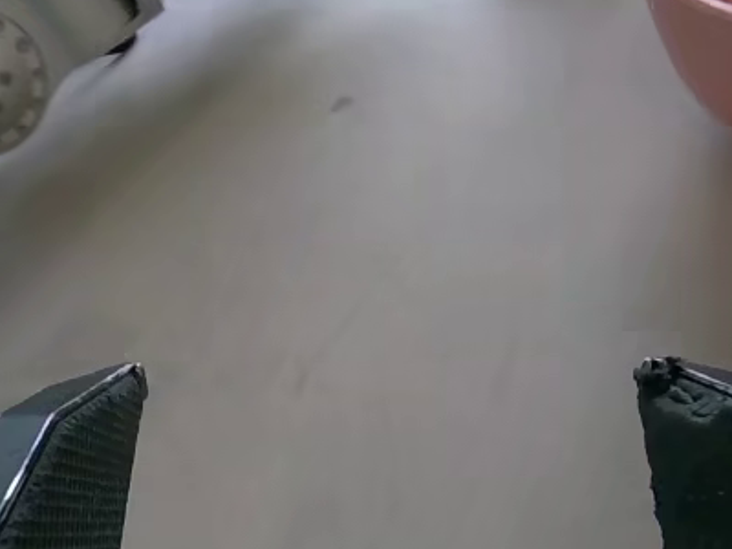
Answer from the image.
Input: How far is the point at <412, 105> from me, looking through this camera? Round it.
Output: 10 inches.
Input: Estimate the distance between the camera and the point at <535, 103>. Round it.
Output: 9 inches.
Input: The point at <198, 226>: less than 5 inches from camera? Write 1 for yes and 0 for no.
Output: 0
Input: Camera-to-point at <74, 226> range? Round it.
Output: 11 inches.
Input: The point at <460, 134> or the point at <451, 268>, farther from camera?
Output: The point at <460, 134>.
Input: How much distance separates the camera from the point at <341, 171>? Round it.
Output: 9 inches.
